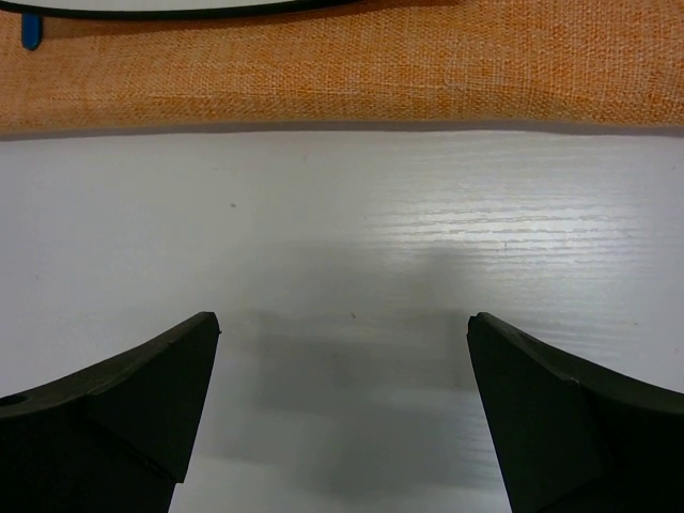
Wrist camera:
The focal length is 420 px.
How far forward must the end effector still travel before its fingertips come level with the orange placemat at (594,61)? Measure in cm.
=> 7.1
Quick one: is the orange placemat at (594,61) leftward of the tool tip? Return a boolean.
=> false
